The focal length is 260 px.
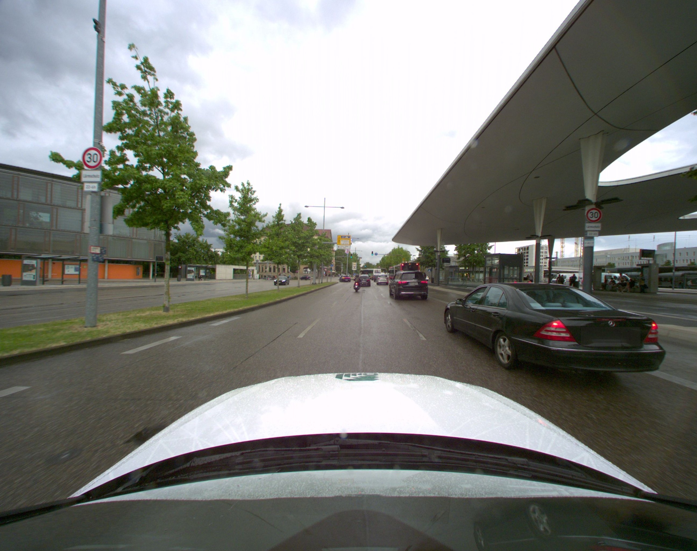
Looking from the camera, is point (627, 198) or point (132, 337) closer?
point (132, 337)

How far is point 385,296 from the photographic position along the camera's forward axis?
18.7 meters

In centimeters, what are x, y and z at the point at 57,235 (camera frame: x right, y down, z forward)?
(-3925, -501, 3460)

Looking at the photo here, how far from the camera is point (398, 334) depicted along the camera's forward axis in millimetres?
6720

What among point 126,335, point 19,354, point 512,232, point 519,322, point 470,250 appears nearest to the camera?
point 519,322

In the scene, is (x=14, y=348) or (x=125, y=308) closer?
(x=14, y=348)

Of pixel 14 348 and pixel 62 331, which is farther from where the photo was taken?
pixel 62 331

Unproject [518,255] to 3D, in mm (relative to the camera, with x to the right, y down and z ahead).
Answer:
(13578, -1469, 21508)

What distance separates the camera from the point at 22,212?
1301 inches

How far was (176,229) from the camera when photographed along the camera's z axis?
32.8 feet

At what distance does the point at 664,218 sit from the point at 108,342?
4016 cm

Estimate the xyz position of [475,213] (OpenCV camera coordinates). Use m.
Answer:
(11.42, -5.58, 24.44)

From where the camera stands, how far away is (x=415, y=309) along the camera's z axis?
458 inches

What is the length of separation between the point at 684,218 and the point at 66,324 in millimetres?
44223

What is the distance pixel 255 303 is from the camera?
42.7 ft

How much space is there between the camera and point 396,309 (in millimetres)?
11756

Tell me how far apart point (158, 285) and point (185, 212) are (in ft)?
101

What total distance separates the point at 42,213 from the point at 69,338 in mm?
44546

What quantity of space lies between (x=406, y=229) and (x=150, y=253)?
41.4 m

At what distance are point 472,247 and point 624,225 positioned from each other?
30.3 metres

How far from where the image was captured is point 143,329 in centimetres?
677

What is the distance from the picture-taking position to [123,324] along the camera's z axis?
7502mm

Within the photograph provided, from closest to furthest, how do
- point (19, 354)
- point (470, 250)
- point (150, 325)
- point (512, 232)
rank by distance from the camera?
point (19, 354) < point (150, 325) < point (512, 232) < point (470, 250)
